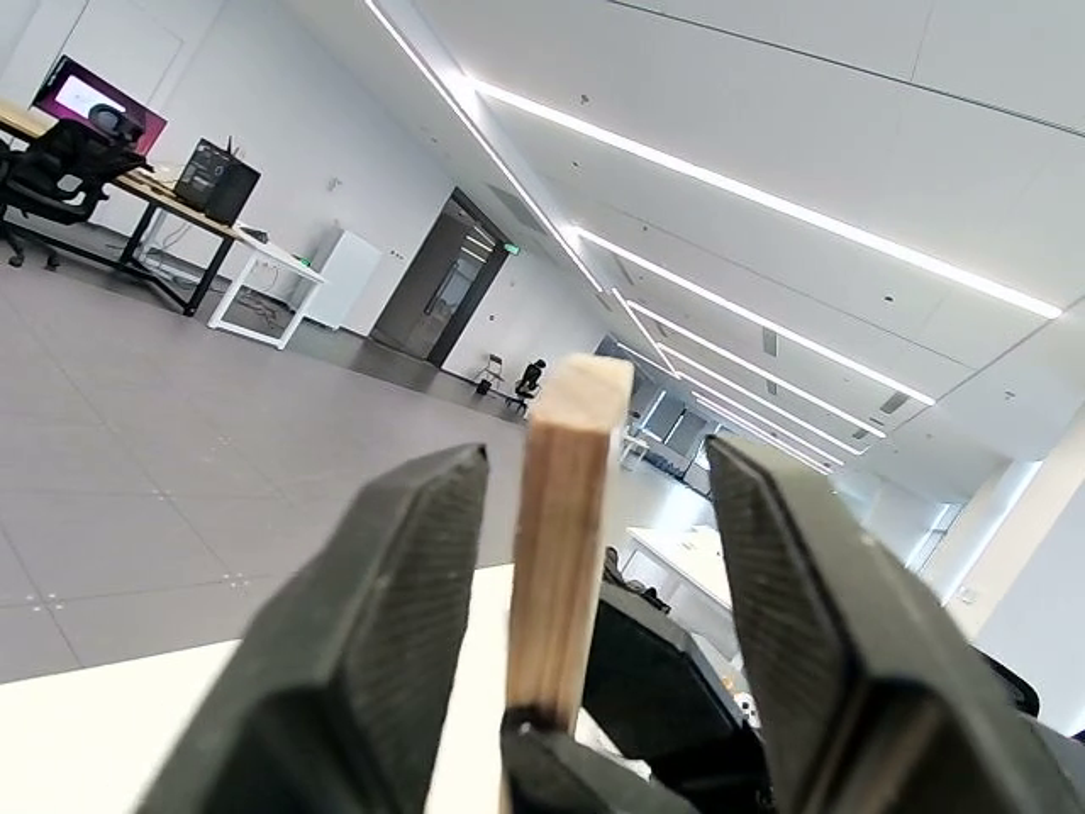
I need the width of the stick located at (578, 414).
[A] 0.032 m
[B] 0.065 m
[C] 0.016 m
[C]
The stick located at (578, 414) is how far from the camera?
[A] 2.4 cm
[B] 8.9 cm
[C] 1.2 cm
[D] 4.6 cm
[B]
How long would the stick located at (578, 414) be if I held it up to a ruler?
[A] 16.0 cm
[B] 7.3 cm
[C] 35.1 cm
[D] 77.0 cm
[B]
